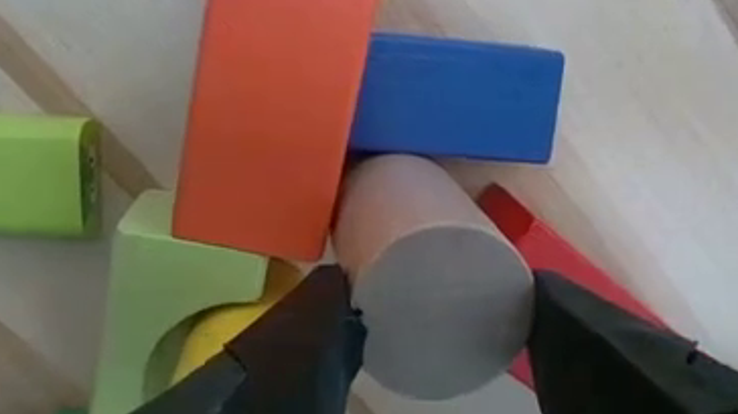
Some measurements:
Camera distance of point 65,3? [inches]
5.3
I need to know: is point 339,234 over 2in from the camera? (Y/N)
Y
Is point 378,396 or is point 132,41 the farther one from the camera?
point 378,396
